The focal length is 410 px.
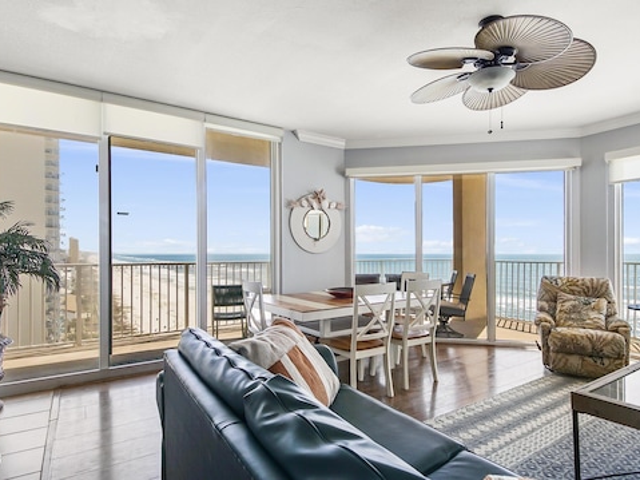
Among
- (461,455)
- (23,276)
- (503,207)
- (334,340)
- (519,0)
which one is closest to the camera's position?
(461,455)

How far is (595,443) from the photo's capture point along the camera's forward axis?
7.47 ft

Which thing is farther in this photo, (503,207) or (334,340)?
(503,207)

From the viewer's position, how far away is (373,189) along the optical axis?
5.31m

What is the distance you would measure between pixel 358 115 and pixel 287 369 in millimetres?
3218

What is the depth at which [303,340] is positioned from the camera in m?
1.91

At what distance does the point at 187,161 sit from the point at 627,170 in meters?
4.67

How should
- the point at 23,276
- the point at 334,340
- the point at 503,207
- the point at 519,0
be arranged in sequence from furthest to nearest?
1. the point at 503,207
2. the point at 23,276
3. the point at 334,340
4. the point at 519,0

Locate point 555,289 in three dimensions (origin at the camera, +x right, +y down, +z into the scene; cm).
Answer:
(239, 50, 397)

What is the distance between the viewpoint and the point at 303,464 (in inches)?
32.3

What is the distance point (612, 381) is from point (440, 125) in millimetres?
3143

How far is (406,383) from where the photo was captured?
3.23 metres

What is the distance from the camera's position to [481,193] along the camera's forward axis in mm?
4880

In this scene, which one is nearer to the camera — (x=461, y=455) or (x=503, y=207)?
(x=461, y=455)

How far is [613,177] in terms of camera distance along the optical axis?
425 cm

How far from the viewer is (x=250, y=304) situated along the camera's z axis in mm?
3508

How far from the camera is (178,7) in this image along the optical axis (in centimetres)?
233

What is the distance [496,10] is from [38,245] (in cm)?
350

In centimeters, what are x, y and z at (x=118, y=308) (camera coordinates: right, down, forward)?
(-231, 79, 488)

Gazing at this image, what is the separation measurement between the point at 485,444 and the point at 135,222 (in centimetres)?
358

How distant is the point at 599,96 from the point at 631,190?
1.34m

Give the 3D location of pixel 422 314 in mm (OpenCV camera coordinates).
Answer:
(885, 640, 3429)
